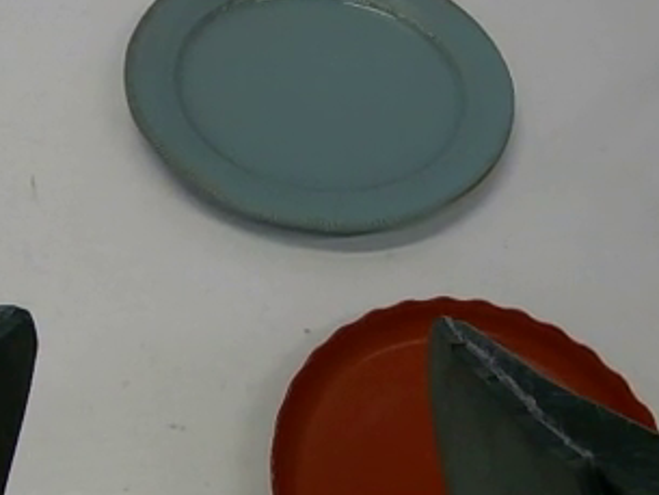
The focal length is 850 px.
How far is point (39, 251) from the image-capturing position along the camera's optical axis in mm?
404

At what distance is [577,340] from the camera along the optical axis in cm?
42.0

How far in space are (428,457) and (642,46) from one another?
331 mm

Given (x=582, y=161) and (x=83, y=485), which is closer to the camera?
(x=83, y=485)

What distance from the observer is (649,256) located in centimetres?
45.8

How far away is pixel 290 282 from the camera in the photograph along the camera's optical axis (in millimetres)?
414

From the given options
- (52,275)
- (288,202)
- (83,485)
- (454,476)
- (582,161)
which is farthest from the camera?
(582,161)

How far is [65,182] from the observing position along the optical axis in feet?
1.411

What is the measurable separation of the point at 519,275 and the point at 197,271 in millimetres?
162

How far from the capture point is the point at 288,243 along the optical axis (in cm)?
42.8

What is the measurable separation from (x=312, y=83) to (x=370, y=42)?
5.2 cm

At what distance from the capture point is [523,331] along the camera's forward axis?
40.4 centimetres

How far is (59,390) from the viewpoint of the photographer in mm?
364

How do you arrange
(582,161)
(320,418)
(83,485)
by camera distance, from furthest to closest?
(582,161) > (320,418) > (83,485)

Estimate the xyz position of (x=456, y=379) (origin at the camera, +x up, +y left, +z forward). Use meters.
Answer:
(-0.020, -0.019, 0.129)

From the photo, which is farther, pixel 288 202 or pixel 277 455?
pixel 288 202

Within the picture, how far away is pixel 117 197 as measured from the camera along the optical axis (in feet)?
1.408

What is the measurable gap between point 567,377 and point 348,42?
23.5 centimetres

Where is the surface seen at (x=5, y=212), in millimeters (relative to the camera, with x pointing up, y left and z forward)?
(17, 163, 414)

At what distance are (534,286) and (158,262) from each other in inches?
7.39

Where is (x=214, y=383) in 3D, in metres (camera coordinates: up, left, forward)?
(-0.061, 0.052, 0.377)

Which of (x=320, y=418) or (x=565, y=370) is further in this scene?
(x=565, y=370)

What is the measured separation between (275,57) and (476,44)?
0.397ft
